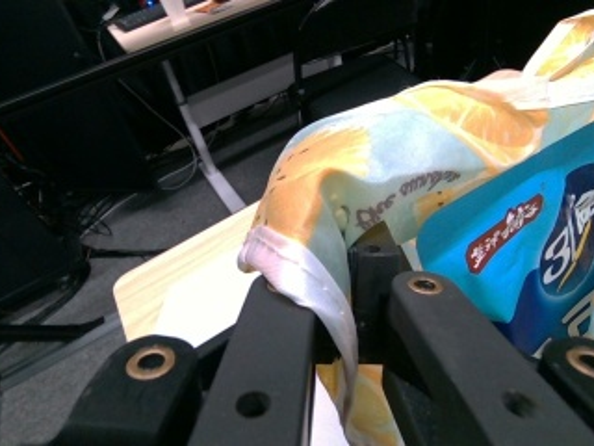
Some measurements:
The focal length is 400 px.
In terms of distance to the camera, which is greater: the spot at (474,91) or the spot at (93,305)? the spot at (93,305)
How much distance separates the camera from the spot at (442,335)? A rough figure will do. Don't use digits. six centimetres
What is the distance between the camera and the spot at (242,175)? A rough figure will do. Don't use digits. one hundred ninety-one centimetres
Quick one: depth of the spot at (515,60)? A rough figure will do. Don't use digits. one hundred forty-four centimetres
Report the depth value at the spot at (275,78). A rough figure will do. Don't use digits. one hundred eighty-two centimetres
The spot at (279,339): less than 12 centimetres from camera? yep
